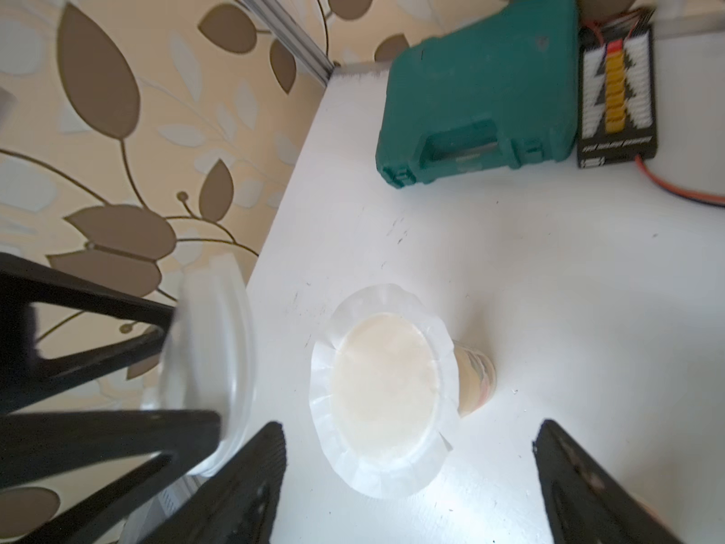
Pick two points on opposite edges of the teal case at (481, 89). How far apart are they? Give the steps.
Real size ≈ 23.6 cm
Endpoints: (385, 106), (576, 74)
Size in the image = √((576 - 385)² + (106 - 74)²) = 194 px
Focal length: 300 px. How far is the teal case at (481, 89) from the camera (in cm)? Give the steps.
Distance from the camera = focal length · real size / size in the image = 300 · 23.6 / 194 = 36.5 cm
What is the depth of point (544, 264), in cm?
32.4
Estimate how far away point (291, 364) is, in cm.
48.1
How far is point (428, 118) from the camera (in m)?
0.388
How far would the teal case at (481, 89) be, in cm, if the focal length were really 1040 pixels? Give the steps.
Distance from the camera = focal length · real size / size in the image = 1040 · 23.6 / 194 = 126.5 cm
